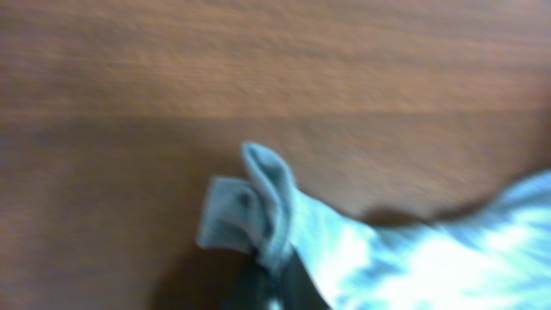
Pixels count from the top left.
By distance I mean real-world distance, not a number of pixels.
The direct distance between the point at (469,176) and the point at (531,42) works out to 6 inches.
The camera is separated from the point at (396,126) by 8 inches.
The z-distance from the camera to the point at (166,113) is 6 inches.
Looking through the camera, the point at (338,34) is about 7 inches away.
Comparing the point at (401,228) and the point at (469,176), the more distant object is the point at (469,176).
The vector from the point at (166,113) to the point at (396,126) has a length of 6 inches.
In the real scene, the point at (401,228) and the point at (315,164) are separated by 3 inches, point to point.
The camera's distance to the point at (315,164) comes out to 7 inches.
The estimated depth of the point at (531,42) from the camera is 10 inches.
